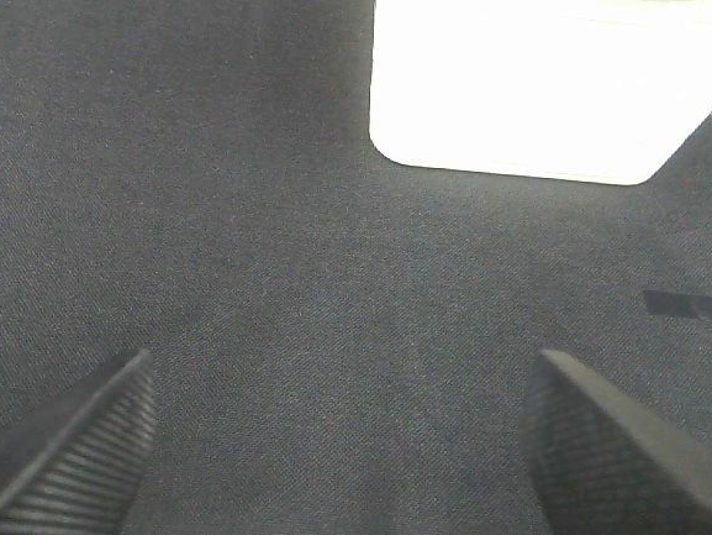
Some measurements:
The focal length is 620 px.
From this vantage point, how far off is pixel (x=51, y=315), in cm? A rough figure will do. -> 37 cm
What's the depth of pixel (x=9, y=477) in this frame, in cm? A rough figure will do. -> 7 cm
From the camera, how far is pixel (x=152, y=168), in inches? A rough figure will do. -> 17 in
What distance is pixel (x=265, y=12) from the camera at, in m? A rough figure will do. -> 0.53 m
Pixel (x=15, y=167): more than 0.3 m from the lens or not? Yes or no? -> yes
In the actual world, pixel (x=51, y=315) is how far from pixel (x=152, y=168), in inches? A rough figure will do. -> 5 in
